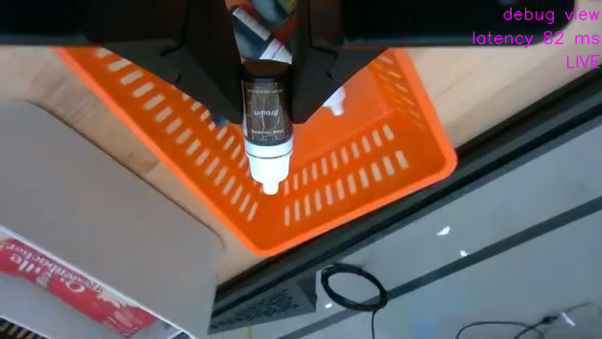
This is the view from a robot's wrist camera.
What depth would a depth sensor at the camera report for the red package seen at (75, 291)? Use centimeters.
22.5 centimetres.

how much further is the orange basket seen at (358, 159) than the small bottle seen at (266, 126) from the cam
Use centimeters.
7.1 centimetres.

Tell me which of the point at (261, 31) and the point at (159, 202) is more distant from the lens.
The point at (159, 202).

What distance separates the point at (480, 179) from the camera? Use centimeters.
17.6 centimetres.

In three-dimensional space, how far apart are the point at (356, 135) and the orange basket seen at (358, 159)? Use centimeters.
2.0 centimetres.

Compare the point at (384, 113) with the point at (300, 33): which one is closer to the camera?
The point at (300, 33).

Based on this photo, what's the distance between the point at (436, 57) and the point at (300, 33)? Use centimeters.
12.0 centimetres.

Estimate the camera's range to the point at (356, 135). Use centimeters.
18.1 centimetres.

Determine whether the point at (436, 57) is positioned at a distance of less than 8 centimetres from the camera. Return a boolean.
False

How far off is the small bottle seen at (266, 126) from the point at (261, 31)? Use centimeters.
6.7 centimetres.

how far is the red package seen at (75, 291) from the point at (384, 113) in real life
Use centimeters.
25.4 centimetres.

